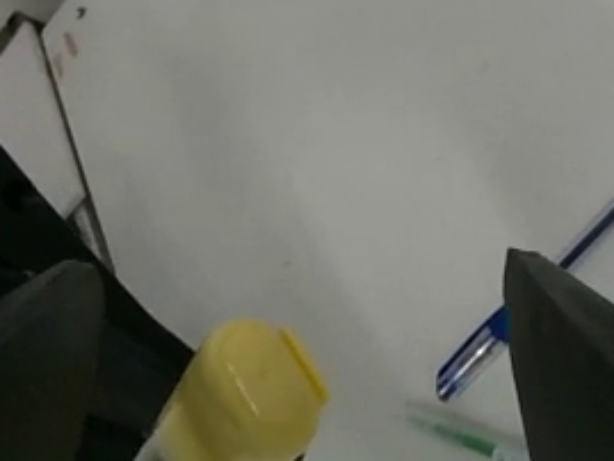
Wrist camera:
depth of the point at (471, 35) ... 0.400 m
farther from lens, the point at (220, 170) or the point at (44, 110) ... the point at (44, 110)
the point at (439, 224) distance from viewpoint ... 0.392 m
farther from lens, the point at (366, 357) or the point at (142, 231) ... the point at (142, 231)
camera range to the point at (204, 238) ... 0.501 m
d(the point at (471, 35), the point at (44, 110)) ... 0.359 m
the point at (204, 238) → the point at (142, 231) length ... 0.058 m
